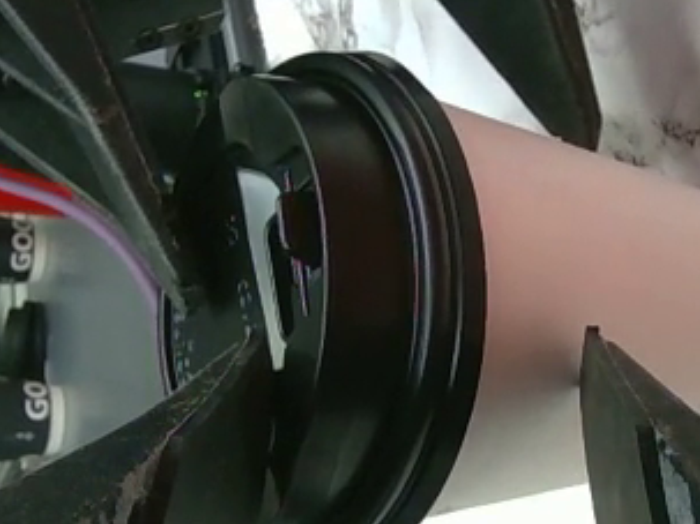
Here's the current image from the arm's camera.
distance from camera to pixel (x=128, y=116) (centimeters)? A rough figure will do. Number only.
16

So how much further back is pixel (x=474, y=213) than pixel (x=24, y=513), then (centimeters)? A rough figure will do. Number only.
5

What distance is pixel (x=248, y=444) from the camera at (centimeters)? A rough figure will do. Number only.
13

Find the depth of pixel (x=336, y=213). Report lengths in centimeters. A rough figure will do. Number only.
13

